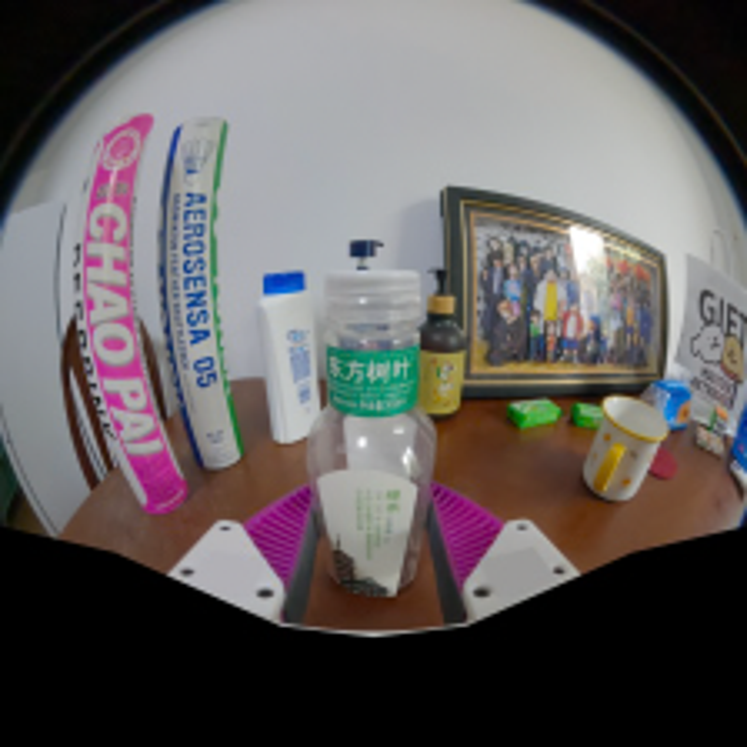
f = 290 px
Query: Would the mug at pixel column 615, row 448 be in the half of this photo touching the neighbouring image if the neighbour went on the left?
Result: no
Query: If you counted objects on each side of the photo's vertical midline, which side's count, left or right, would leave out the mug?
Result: left
